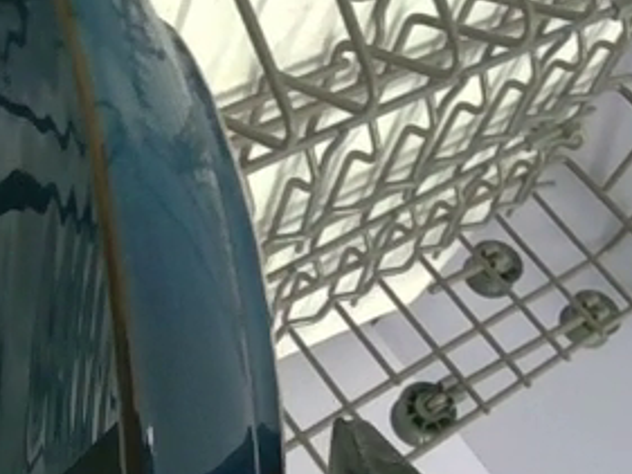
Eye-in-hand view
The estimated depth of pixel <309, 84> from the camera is 30.7 cm.
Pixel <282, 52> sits 29.0 cm from the camera.
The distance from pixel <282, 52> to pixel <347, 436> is 17.7 cm.
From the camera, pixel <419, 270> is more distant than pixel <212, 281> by 41.5 cm.
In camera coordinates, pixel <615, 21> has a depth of 45.1 cm.
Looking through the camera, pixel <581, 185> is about 54.1 cm away.
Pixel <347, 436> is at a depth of 13.3 cm.
